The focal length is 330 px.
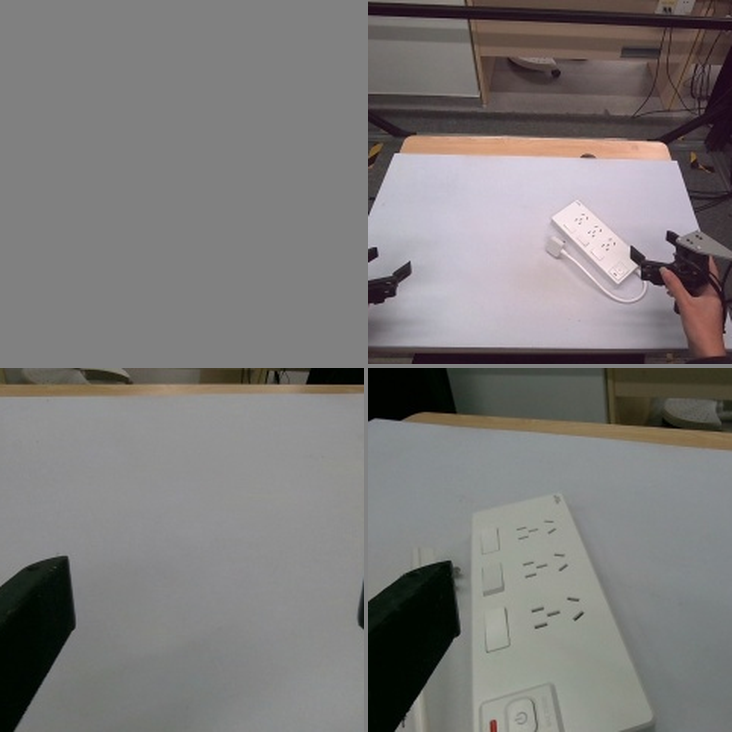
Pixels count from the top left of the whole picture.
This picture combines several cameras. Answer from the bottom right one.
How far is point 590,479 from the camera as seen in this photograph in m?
0.363

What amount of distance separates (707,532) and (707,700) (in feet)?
0.474

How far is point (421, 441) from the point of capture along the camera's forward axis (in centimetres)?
53.6

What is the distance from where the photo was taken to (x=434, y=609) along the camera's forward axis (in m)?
0.085

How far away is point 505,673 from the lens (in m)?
0.179

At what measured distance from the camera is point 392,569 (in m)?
0.304

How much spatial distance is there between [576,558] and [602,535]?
6.2 cm

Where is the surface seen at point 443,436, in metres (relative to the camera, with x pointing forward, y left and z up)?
(0.537, 0.167, 0.179)

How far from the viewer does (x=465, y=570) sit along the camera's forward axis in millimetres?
284

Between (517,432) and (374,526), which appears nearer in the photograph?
(374,526)

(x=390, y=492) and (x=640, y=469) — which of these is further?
(x=390, y=492)

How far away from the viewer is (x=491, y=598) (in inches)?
8.76

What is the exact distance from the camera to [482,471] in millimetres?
418

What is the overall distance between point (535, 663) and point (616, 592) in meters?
0.085

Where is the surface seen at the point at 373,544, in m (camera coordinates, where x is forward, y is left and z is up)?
(0.338, 0.171, 0.005)

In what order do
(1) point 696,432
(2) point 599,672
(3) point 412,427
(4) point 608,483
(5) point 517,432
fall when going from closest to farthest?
(2) point 599,672 < (4) point 608,483 < (1) point 696,432 < (5) point 517,432 < (3) point 412,427

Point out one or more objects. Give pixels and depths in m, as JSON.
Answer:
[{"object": "white power strip", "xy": [549, 618], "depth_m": 0.200}]

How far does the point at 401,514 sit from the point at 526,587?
0.216 metres
